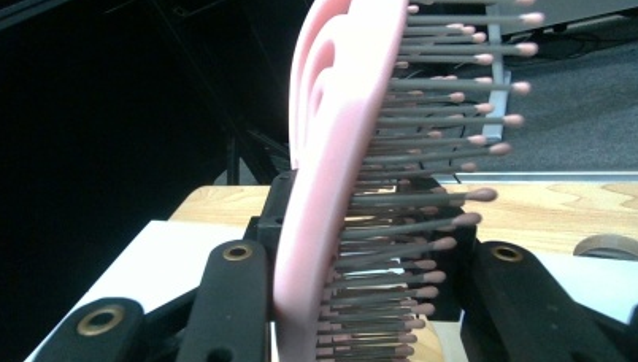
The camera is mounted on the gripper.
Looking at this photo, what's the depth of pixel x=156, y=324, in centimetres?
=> Somewhere near 6.2 cm.
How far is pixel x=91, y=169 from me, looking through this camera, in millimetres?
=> Around 1044 mm.
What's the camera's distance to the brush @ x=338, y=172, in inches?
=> I'd estimate 2.2 in.
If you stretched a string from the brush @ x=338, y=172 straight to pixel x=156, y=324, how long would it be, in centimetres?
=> Roughly 4.3 cm in a straight line.
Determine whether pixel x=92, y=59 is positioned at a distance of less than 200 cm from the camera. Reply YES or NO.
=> YES
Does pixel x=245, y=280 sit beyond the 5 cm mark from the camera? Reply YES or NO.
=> YES
